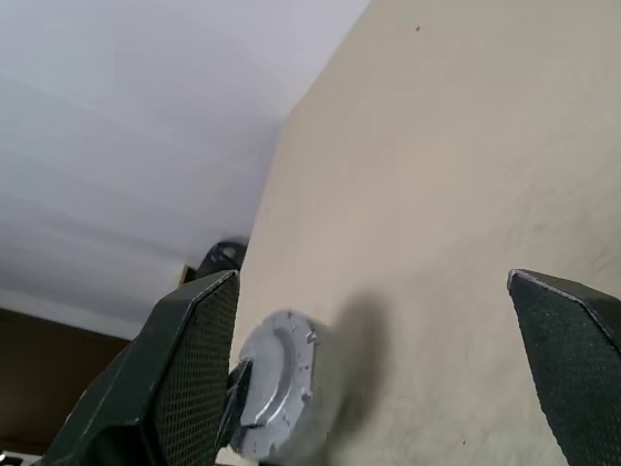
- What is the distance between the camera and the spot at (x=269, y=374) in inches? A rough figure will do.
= 10
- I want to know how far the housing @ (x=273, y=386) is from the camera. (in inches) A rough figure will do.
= 10
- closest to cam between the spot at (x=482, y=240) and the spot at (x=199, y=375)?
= spot at (x=199, y=375)
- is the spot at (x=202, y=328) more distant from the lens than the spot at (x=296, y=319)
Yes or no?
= No
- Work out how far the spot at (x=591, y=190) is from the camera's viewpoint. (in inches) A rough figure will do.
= 7
